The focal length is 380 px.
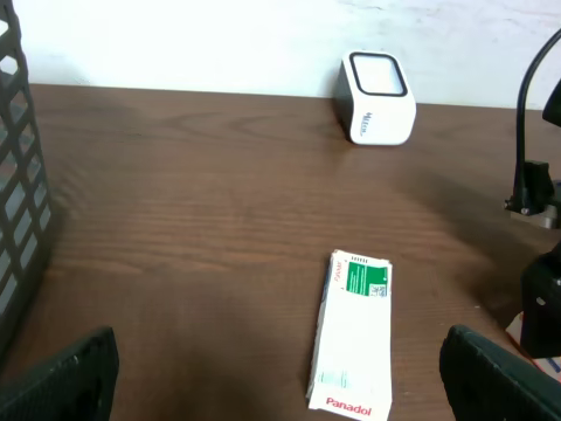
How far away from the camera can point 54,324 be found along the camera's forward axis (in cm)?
27.6

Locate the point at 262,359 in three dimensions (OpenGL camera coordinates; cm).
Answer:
(-1.3, -10.9, -27.6)

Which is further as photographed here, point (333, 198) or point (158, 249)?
point (333, 198)

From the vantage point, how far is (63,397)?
0.074 m

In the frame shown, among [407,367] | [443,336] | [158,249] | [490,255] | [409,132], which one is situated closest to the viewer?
[407,367]

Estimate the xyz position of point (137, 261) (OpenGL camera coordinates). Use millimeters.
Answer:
(-124, -44, -328)

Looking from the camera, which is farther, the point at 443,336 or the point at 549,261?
the point at 443,336

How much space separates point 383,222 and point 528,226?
178 millimetres

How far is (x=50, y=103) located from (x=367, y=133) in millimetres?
424

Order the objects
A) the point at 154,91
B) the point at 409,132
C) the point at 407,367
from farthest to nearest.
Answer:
the point at 154,91
the point at 409,132
the point at 407,367

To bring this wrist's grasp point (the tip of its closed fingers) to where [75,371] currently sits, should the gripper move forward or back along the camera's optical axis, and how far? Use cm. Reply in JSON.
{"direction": "back", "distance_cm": 1.8}

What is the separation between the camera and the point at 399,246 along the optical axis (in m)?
0.382

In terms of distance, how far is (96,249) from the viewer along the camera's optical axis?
1.087 feet

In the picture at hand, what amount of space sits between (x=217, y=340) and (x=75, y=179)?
240mm

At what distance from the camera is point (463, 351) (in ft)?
0.276

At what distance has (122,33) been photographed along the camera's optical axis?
51.8 cm

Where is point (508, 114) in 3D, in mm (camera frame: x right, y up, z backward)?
(401, 169, -662)

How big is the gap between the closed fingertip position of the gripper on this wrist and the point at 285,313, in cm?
21.8

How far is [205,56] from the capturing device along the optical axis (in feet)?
1.813

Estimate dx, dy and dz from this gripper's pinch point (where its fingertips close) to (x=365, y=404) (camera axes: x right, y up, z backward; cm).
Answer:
(5.6, -9.1, -14.8)

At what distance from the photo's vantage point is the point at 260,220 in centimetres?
38.5

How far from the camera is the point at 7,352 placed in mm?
256

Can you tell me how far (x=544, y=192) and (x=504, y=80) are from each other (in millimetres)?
438

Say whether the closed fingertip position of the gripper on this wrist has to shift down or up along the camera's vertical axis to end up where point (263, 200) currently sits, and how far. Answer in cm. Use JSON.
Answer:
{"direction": "up", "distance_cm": 4.5}

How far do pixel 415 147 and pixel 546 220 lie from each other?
0.866ft

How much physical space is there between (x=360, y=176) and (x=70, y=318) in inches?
13.30

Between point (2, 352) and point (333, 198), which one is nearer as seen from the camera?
point (2, 352)
